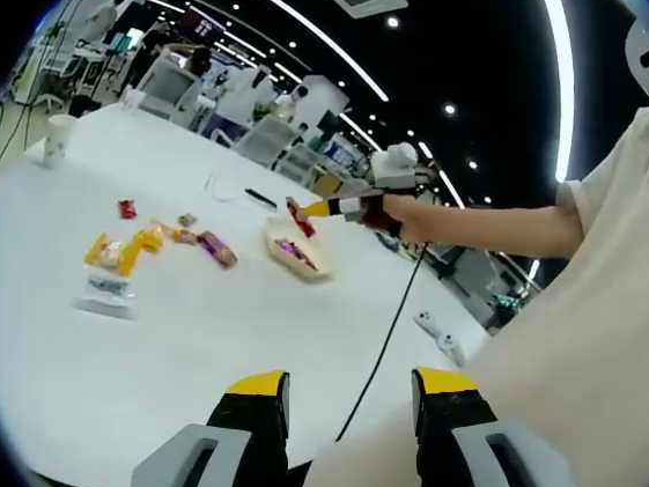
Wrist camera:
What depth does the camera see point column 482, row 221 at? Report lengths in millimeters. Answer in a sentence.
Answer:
Point column 482, row 221 appears at a camera distance of 312 millimeters.
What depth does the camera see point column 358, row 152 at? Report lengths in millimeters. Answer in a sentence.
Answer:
Point column 358, row 152 appears at a camera distance of 5057 millimeters.
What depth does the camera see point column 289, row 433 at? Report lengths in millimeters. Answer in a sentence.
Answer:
Point column 289, row 433 appears at a camera distance of 206 millimeters.
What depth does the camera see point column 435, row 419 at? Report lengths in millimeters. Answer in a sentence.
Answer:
Point column 435, row 419 appears at a camera distance of 58 millimeters.
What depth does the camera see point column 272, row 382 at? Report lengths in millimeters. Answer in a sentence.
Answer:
Point column 272, row 382 appears at a camera distance of 91 millimeters.
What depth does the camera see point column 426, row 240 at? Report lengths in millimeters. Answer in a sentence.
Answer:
Point column 426, row 240 appears at a camera distance of 367 millimeters.
